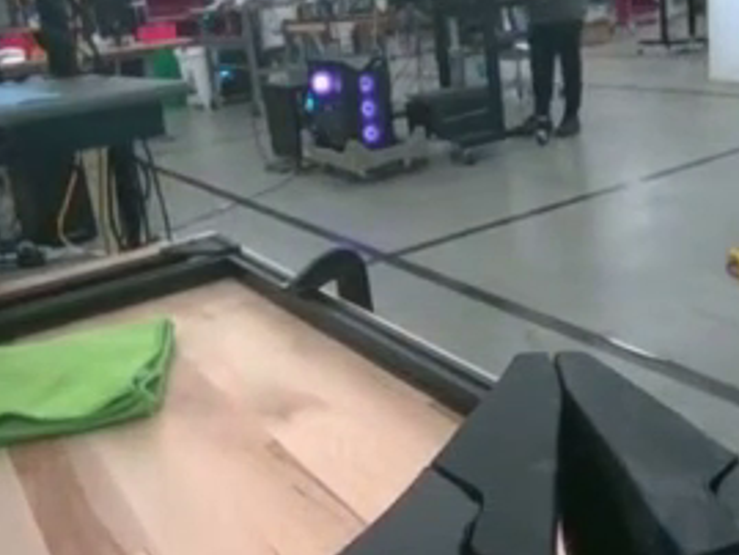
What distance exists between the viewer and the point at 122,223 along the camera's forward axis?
165.0 cm

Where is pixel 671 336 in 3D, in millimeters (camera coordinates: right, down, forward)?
(902, 176, 2594)

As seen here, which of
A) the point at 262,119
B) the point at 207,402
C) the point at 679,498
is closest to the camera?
the point at 679,498

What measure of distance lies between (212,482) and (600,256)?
2.956 m

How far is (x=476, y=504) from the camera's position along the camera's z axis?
68mm

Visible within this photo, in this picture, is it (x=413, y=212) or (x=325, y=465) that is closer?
(x=325, y=465)

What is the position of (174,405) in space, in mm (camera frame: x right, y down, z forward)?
(-125, 83, 605)

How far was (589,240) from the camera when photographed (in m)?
3.474

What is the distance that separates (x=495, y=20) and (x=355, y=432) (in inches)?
186.13

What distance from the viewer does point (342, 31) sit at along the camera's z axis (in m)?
5.245

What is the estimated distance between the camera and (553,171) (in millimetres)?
4536

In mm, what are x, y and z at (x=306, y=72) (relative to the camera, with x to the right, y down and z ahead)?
(-352, -1178, 5134)

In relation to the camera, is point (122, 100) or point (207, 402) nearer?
point (207, 402)

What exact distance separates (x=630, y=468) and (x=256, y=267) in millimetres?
752

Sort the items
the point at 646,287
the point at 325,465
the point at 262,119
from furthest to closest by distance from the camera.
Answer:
the point at 262,119 > the point at 646,287 > the point at 325,465

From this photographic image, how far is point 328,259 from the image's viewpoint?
0.733 m

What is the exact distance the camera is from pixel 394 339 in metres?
0.623

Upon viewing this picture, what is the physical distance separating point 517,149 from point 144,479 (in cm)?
471.2

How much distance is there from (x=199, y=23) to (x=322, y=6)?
0.762m

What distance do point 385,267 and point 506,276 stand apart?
0.509 m

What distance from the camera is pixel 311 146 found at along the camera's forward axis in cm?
521.5

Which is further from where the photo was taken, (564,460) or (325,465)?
(325,465)

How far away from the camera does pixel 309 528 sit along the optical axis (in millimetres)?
449
